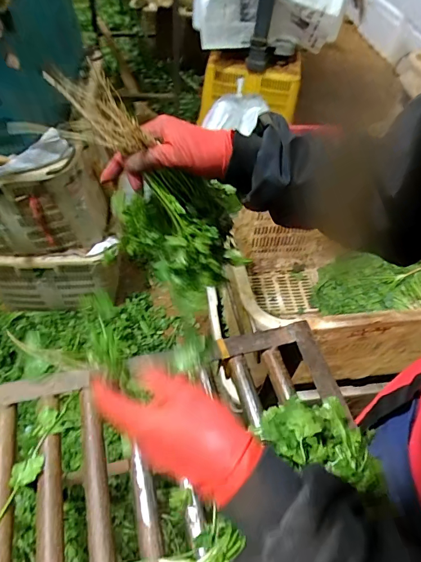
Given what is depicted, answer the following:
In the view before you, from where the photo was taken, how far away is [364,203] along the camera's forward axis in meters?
0.407

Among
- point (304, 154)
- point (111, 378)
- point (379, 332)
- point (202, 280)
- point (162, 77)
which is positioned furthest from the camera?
point (162, 77)

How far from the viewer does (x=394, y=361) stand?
863mm

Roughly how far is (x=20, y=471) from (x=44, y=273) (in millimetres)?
869

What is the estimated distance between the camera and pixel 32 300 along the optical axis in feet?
4.399

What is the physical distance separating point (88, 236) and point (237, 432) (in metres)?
0.985

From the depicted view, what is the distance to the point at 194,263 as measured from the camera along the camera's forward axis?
449 mm

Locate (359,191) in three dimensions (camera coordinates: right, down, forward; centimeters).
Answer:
(15.3, -9.2, 39.6)

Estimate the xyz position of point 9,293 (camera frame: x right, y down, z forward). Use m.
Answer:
(-0.670, 0.042, 1.286)

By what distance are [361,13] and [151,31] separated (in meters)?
1.531

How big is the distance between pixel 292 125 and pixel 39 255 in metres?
1.135

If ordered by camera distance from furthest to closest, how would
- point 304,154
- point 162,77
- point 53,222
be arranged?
point 162,77
point 53,222
point 304,154

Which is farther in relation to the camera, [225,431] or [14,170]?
[14,170]

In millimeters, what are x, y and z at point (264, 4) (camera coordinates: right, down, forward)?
(162, -823, 1146)

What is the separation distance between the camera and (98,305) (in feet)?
4.531

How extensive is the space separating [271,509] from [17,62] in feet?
2.976

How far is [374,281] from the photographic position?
43.62 inches

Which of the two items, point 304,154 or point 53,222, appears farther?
point 53,222

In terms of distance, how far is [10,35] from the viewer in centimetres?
75.5

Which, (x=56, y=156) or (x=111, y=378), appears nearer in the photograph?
(x=111, y=378)

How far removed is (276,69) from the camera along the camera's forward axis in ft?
5.021

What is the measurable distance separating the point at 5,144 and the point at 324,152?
79.3 centimetres

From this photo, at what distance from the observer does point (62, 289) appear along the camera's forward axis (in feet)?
4.252
